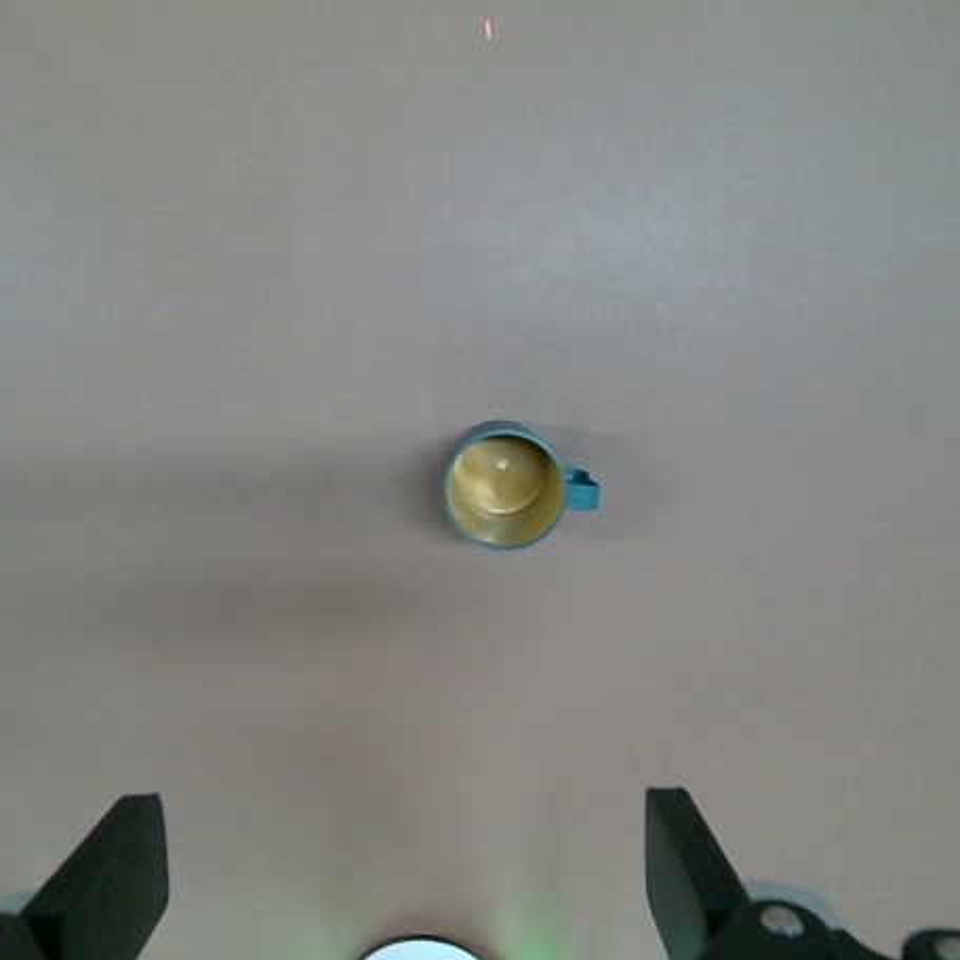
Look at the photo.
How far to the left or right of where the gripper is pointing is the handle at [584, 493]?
10.3 cm right.
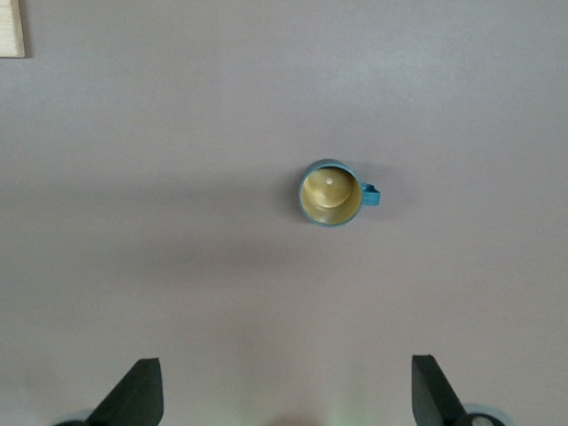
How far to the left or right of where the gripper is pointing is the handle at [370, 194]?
8.8 cm right.
